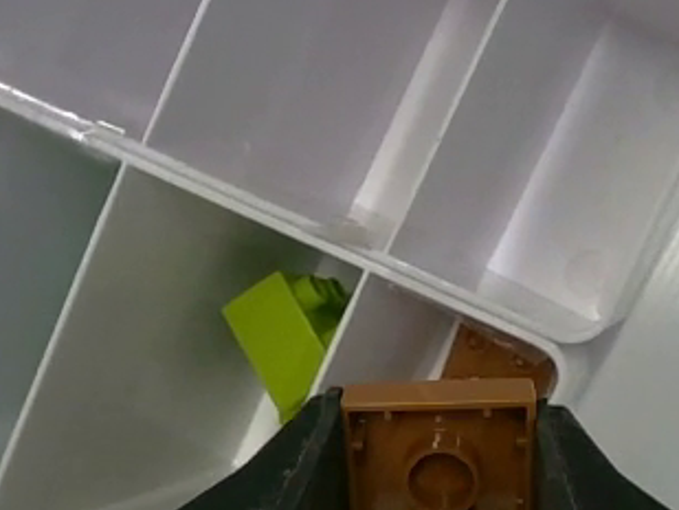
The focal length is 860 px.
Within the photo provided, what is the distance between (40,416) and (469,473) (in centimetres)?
10.6

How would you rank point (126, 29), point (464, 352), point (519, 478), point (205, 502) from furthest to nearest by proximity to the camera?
point (464, 352) > point (126, 29) > point (519, 478) > point (205, 502)

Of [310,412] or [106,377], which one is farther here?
[106,377]

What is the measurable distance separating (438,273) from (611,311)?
0.226 ft

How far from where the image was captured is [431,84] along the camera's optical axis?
0.281 metres

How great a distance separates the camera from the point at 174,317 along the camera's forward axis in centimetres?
23.0

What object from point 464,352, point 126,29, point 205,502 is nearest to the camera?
point 205,502

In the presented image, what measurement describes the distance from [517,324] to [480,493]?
62 millimetres

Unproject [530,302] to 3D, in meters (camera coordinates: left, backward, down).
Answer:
(-0.057, -0.251, 0.014)

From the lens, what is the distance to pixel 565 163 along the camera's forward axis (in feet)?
0.857

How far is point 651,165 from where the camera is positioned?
0.251 meters

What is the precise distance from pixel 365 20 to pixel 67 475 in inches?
5.55

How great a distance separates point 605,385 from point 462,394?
0.134 metres

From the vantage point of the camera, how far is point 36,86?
0.697ft

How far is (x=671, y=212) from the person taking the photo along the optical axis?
0.247 metres

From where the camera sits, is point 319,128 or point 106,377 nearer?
point 106,377

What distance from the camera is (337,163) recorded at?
272 mm

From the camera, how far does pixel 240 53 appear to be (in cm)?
20.2

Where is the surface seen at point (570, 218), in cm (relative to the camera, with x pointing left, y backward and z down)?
(-7.1, -25.9, -1.1)

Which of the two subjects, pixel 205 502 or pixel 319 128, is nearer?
pixel 205 502

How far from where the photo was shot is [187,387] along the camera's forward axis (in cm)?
25.4

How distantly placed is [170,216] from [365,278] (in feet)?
0.160

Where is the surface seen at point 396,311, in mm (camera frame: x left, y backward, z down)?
(-15, -217, 14)
